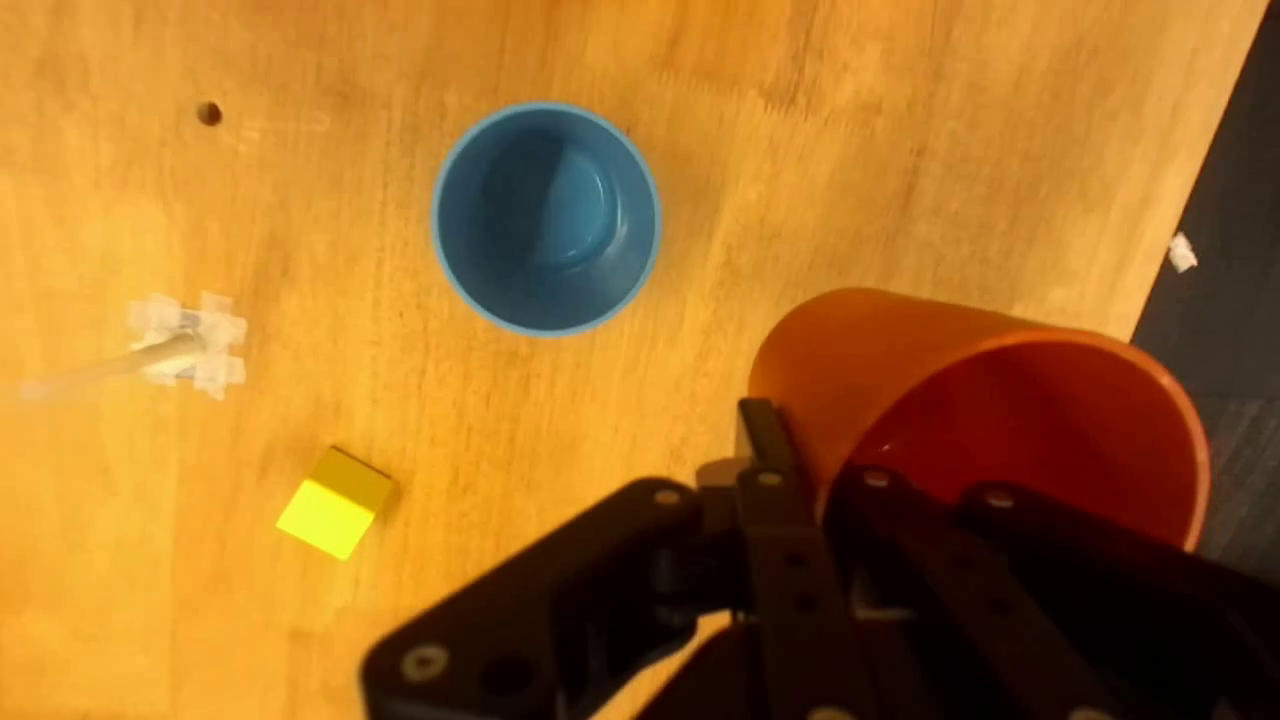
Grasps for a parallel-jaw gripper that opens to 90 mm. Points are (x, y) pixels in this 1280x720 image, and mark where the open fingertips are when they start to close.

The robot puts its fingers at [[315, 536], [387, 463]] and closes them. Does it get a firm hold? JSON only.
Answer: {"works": true}

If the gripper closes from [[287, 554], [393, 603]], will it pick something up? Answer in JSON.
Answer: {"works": false, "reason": "misses"}

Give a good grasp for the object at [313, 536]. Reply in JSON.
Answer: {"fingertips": [[287, 464], [395, 522]]}

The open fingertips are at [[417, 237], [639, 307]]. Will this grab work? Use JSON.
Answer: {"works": true}

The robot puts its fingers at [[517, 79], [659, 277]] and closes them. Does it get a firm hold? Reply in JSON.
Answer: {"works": true}

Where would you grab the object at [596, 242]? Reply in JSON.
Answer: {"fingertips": [[425, 228], [667, 243]]}

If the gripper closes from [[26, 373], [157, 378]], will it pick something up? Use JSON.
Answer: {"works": true}

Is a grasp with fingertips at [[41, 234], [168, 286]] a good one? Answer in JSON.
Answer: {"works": false, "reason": "misses"}

